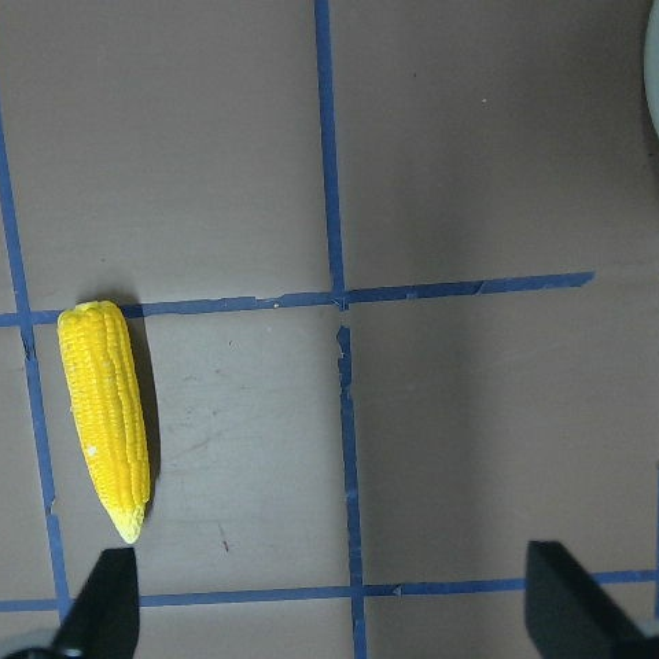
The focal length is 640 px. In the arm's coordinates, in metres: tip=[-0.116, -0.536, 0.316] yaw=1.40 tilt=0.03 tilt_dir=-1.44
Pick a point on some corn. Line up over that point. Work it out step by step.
Corn: pixel (95, 337)
Where the gripper would land: (309, 353)
Error right in the image ≈ -0.151 m
Error up in the image ≈ 0.022 m
Image right, in the arm's axes = (cos(yaw), sin(yaw)) = (cos(1.40), sin(1.40)) = (0.170, 0.985)
Image up, in the arm's axes = (-sin(yaw), cos(yaw)) = (-0.985, 0.170)
Move = error right × image right + error up × image up = -0.151 × (0.170, 0.985) + 0.022 × (-0.985, 0.170) = (-0.047, -0.145) m
Target = tip + move = (-0.116, -0.536) + (-0.047, -0.145) = (-0.163, -0.681) m
Distance to move = √((-0.047)² + (-0.145)²) = 0.152 m
Lined up to begin with (within 0.02 m)? 0.152 ≥ 0.02, so no
